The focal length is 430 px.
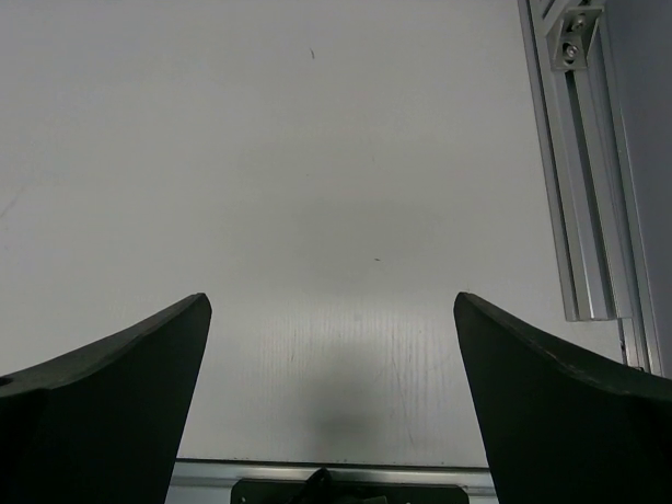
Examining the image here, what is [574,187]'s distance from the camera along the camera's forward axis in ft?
1.274

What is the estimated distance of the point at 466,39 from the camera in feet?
1.535

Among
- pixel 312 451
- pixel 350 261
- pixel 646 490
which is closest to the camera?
pixel 646 490

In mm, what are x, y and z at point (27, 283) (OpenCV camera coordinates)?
(-303, 31, 414)

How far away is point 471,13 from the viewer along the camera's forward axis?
0.476 meters

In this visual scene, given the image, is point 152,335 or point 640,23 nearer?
point 152,335

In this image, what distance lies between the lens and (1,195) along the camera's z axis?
437 millimetres

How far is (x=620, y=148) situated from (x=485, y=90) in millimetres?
149

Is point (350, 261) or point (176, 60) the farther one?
point (176, 60)

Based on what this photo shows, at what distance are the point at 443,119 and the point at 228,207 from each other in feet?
0.787

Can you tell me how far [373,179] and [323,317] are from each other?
0.146m

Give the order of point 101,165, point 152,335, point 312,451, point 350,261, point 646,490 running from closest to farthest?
point 646,490 → point 152,335 → point 312,451 → point 350,261 → point 101,165

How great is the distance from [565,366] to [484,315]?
4.0 cm

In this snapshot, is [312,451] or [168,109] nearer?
[312,451]

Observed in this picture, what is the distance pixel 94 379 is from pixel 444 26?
507 millimetres

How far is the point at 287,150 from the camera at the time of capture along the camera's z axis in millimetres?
441

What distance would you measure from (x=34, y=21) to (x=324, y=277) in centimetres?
45.3

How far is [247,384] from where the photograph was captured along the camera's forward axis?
1.266 feet

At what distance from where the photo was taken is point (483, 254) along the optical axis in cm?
40.9

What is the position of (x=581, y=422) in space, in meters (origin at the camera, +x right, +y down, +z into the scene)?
(0.043, 0.030, 0.074)

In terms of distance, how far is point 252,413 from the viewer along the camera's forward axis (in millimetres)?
379

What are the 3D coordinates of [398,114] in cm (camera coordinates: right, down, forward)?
(6.6, -14.4, 44.8)

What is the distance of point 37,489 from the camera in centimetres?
6.8
